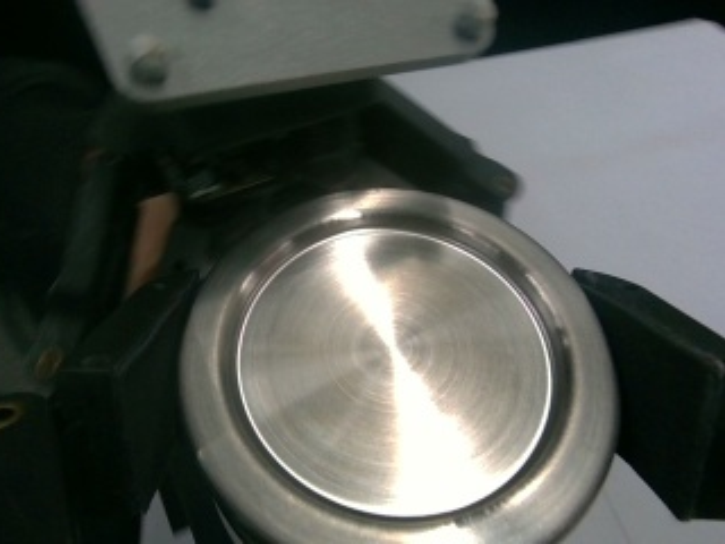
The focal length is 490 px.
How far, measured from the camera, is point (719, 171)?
340 millimetres

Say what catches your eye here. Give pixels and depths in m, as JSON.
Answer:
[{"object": "lid", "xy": [393, 368], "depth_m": 0.077}]

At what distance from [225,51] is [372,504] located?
0.07 meters

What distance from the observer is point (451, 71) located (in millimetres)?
433

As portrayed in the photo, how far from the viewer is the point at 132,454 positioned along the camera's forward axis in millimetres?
63

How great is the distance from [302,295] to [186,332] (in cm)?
1.9

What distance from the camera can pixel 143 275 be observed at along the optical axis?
0.12 m

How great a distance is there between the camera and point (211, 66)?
6.9 cm

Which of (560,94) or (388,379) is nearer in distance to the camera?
(388,379)

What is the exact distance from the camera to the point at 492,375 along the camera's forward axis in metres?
0.08

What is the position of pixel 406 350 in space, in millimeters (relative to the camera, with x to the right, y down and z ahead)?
(7, 12, 79)

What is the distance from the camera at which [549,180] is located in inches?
13.51

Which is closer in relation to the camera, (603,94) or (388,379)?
(388,379)

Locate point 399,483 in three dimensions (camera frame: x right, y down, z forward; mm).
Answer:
(5, 30, 69)

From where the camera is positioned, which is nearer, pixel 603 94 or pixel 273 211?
pixel 273 211

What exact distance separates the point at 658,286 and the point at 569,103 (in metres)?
0.18

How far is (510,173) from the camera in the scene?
137 mm

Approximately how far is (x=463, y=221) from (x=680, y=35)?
1.642ft
